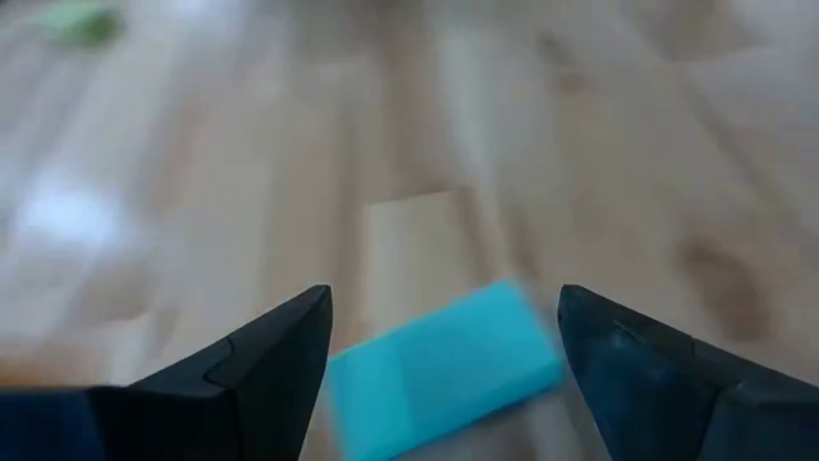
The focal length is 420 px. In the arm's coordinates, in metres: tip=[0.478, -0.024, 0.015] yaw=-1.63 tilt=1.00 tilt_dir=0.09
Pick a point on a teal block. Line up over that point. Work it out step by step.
Teal block: pixel (442, 373)
Going straight down, the gripper lands at: (456, 323)
Gap right in the picture: about -0.005 m
Gap up in the picture: about -0.013 m
Picture right, in the arm's axes = (cos(yaw), sin(yaw)) = (cos(-1.63), sin(-1.63)) = (-0.059, -0.998)
Picture up, in the arm's axes = (-sin(yaw), cos(yaw)) = (0.998, -0.059)
Move = gap right * picture right + gap up * picture up = -0.005 * (-0.059, -0.998) + (-0.013) * (0.998, -0.059) = (-0.013, 0.006) m
Target = tip + move = (0.478, -0.024) + (-0.013, 0.006) = (0.465, -0.018) m
Distance to move = sqrt((-0.013)^2 + 0.006^2) = 0.014 m
Lined up already (within 0.02 m)? 0.014 < 0.02, so yes
